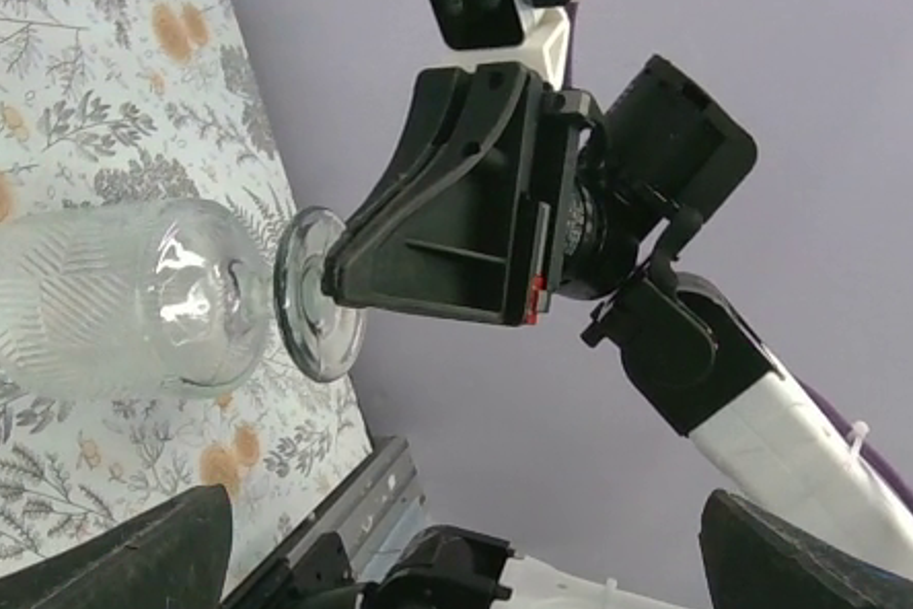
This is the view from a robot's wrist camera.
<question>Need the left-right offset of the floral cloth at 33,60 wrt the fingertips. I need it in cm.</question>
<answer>left 22.7</answer>
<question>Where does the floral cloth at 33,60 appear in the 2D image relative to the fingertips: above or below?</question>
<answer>above</answer>
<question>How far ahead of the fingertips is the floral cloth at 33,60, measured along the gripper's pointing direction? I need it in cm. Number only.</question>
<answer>31.9</answer>
